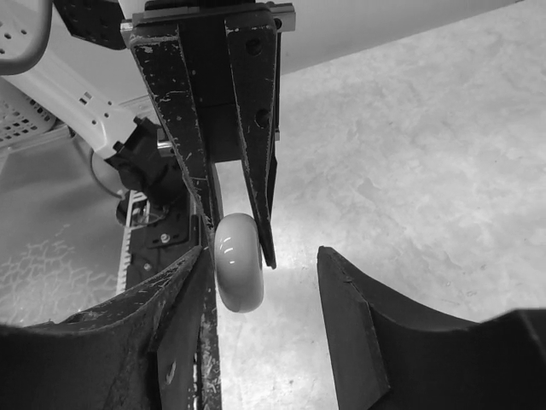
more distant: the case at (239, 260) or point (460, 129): point (460, 129)
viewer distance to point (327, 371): 37.7 cm
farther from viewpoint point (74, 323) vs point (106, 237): point (106, 237)
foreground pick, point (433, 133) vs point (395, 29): point (433, 133)
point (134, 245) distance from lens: 53.6 cm
